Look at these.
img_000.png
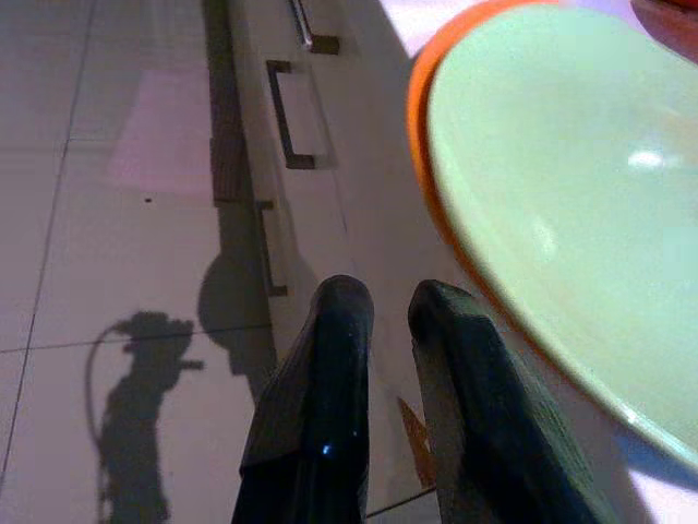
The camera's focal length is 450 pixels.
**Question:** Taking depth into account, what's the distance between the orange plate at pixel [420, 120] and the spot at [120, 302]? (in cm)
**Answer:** 87.3

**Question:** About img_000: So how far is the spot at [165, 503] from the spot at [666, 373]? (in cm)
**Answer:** 78.8

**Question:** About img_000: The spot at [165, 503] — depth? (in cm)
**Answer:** 70.7

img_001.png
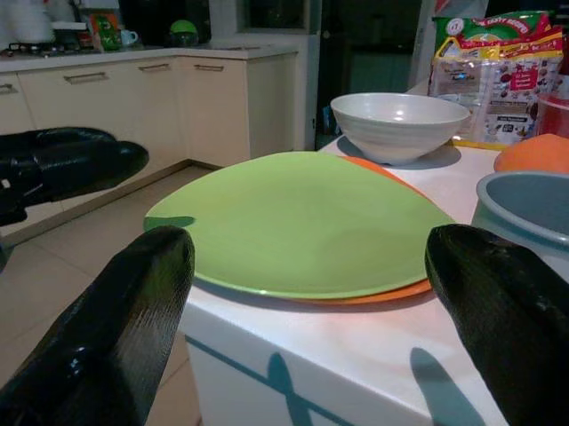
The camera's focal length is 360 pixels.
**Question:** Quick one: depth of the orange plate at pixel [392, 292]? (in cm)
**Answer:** 20.6

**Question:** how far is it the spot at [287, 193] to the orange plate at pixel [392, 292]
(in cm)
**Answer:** 15.9

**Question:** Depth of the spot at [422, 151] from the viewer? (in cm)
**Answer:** 39.9

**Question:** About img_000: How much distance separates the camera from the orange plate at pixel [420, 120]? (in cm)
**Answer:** 16.3

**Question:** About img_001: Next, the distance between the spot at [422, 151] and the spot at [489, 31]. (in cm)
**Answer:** 24.1

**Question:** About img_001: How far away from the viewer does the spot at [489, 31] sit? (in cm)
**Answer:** 49.0

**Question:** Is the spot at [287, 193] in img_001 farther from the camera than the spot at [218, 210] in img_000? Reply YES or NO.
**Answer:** NO

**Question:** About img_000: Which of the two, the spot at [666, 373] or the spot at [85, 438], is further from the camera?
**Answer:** spot at [85, 438]

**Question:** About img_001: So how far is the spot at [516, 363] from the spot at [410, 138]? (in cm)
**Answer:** 34.7

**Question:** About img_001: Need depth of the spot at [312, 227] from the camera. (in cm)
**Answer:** 29.0

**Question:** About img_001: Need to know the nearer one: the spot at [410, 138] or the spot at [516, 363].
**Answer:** spot at [516, 363]

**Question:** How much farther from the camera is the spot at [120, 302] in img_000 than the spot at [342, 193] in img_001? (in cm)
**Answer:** 53.7

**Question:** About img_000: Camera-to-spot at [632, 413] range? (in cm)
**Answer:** 10.5

